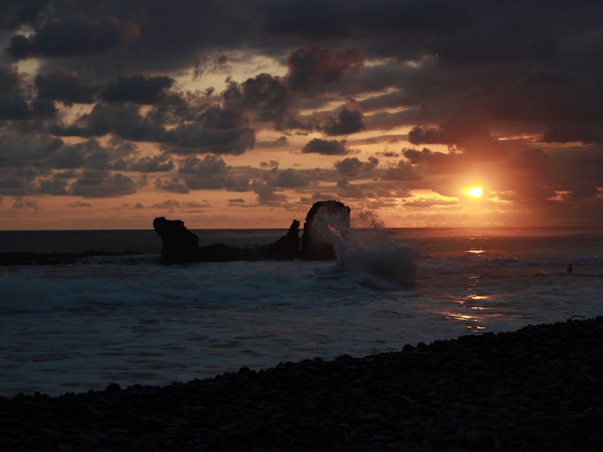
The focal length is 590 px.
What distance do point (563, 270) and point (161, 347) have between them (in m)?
30.9

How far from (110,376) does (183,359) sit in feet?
5.08

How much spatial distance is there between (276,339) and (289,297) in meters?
9.72

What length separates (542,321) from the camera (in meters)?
14.8

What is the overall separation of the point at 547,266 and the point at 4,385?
37772mm

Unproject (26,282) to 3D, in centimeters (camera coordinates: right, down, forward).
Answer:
(-919, 188, 1984)

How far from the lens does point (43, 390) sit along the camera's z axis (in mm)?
8337

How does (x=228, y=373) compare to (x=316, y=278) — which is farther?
(x=316, y=278)

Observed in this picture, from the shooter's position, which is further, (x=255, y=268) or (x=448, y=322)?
(x=255, y=268)

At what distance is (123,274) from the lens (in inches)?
1390

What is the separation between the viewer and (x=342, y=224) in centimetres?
4823

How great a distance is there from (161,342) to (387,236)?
76.6 feet

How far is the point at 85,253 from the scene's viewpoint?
5504 cm

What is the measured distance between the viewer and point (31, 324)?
15.1 m

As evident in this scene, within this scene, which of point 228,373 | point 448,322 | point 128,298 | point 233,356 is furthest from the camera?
point 128,298

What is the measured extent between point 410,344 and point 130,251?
2150 inches

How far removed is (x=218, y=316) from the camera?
55.2 feet

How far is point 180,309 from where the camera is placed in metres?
18.7

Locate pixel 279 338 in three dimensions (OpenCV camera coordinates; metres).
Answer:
(-0.47, 2.41, 12.72)

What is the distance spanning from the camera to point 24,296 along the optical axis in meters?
18.9

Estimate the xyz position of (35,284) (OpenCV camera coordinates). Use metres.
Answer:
(-8.73, 1.92, 19.48)

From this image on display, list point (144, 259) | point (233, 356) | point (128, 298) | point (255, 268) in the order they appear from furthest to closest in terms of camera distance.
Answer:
1. point (144, 259)
2. point (255, 268)
3. point (128, 298)
4. point (233, 356)

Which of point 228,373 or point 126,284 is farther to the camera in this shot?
point 126,284
